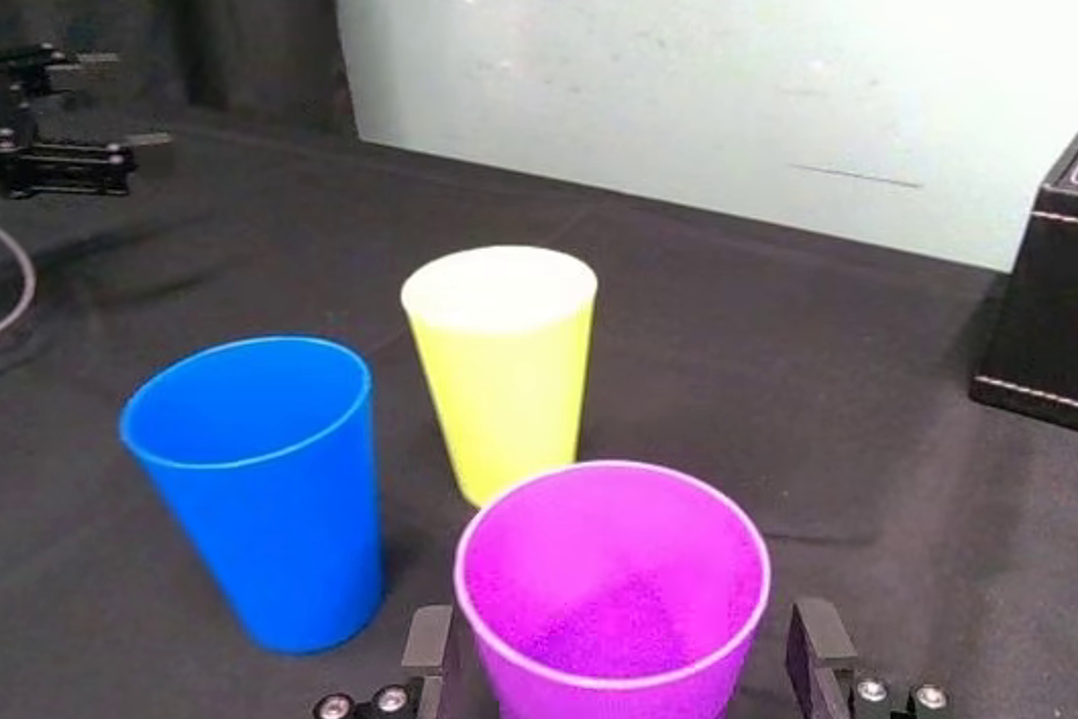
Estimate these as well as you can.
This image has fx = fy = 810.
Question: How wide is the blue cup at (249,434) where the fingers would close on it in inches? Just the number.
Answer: 2.2

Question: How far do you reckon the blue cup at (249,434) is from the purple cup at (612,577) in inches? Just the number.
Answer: 4.9

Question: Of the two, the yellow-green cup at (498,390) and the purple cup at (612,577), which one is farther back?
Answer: yellow-green cup

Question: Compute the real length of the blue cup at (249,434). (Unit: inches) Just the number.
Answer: 3.6

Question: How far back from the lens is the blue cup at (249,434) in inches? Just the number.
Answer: 9.8

